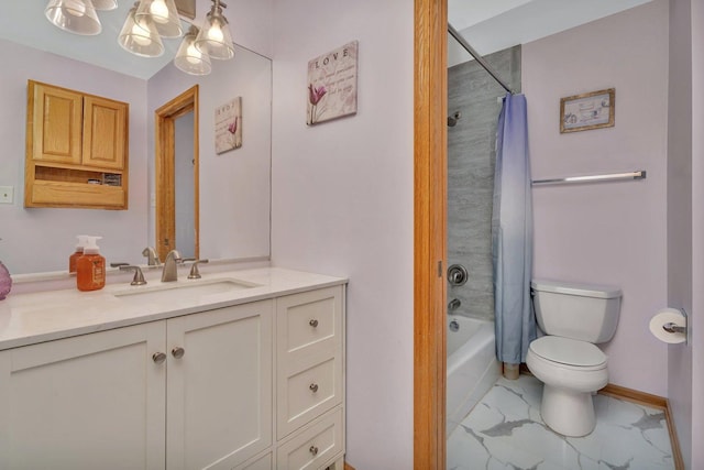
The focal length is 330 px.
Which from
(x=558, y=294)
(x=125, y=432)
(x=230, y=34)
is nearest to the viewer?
(x=125, y=432)

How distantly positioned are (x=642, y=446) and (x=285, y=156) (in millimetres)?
2218

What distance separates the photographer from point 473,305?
93.7 inches

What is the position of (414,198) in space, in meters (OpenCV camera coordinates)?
(0.22, -0.13, 1.17)

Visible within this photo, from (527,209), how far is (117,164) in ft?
7.39

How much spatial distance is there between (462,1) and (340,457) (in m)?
2.70

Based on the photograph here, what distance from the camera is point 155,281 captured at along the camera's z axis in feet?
4.44

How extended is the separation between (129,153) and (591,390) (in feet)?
7.56

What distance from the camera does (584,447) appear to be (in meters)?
1.59

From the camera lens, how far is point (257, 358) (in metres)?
1.11

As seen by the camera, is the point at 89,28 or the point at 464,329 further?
the point at 464,329

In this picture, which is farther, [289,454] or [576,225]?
[576,225]

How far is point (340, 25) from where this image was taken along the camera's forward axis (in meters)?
1.42

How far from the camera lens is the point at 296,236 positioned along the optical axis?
63.8 inches

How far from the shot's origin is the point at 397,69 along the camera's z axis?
123 cm

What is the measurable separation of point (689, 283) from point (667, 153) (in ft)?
3.42

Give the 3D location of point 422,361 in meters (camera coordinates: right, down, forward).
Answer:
(0.25, 0.44, 1.16)

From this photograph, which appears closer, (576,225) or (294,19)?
(294,19)

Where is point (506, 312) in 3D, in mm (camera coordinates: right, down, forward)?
(995, 496, 2139)

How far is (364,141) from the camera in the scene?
1.33 m

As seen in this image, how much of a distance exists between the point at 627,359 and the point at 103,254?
2761 mm

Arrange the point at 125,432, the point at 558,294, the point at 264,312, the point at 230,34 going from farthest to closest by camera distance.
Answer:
the point at 558,294
the point at 230,34
the point at 264,312
the point at 125,432

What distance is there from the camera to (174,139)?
4.85 ft
